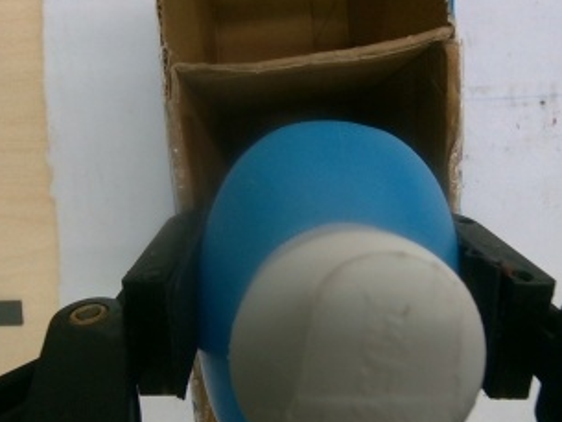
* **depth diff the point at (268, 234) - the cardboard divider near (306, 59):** -6.3 cm.
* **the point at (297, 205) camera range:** 7.5 cm.
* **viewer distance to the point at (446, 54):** 13.5 cm.
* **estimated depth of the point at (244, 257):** 7.7 cm.
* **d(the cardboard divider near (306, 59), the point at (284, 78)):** 2.1 cm.
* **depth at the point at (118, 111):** 30.1 cm.
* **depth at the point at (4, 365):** 32.9 cm.
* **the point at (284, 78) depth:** 15.7 cm.
